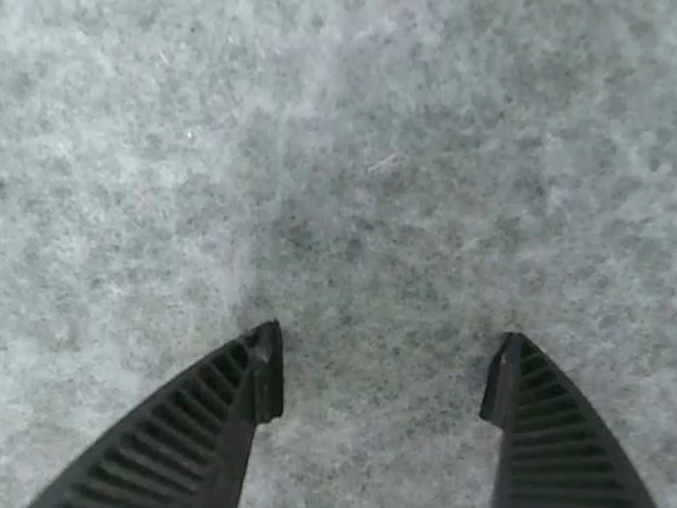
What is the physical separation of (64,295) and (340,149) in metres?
0.063

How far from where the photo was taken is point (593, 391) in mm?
125

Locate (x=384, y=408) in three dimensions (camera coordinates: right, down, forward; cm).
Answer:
(0.9, 3.1, 12.6)

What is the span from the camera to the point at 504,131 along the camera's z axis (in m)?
0.117

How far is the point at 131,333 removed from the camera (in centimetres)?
12.5

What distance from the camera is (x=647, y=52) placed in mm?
114

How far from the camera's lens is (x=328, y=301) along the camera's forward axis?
0.123 meters

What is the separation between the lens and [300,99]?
4.63 inches

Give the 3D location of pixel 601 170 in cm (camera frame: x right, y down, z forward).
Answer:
(5.0, -1.6, 11.8)

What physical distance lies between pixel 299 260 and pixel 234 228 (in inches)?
0.57

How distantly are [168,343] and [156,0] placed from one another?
0.220 feet

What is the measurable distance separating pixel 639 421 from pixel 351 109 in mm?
84

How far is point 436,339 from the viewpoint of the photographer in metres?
0.123

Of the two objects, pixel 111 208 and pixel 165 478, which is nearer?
pixel 165 478

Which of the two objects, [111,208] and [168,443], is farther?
[111,208]

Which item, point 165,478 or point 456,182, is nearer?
point 165,478

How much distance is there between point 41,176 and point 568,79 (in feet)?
0.340

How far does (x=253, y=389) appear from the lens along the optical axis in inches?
4.32

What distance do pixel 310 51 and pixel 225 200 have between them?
0.108 ft

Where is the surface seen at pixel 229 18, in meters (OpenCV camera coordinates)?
(-0.021, -0.045, 0.116)

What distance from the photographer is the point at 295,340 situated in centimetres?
12.4
